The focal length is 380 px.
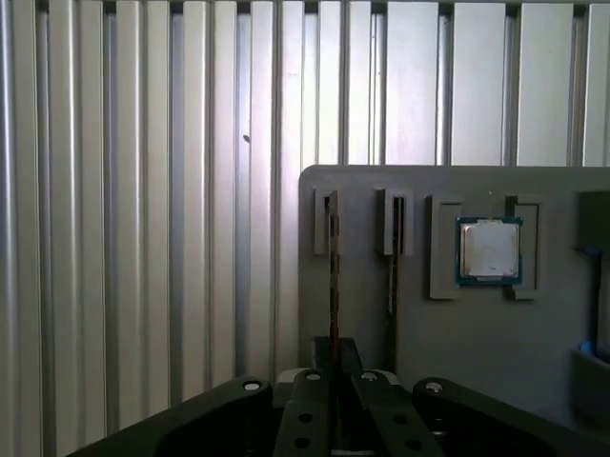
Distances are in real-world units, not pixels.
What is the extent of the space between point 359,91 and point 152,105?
0.122m

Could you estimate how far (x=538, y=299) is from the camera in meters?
0.216

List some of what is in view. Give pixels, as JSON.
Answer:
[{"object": "ram", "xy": [335, 276]}]

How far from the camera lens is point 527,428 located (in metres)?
0.083

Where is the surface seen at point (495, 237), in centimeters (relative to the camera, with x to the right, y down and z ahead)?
(10.2, 0.2, 20.3)

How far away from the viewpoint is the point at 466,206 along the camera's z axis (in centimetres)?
21.2

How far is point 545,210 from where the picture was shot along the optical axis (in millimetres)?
204

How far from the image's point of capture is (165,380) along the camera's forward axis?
22.7cm

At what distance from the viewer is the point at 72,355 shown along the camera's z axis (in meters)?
0.227

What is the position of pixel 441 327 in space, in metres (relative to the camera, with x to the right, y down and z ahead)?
(0.079, 0.055, 0.217)

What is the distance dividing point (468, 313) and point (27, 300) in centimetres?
26.3

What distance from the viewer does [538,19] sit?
0.712ft

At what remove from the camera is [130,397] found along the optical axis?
22.8 centimetres

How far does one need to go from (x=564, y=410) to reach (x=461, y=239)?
0.122m

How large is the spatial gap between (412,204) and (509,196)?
6.3 centimetres
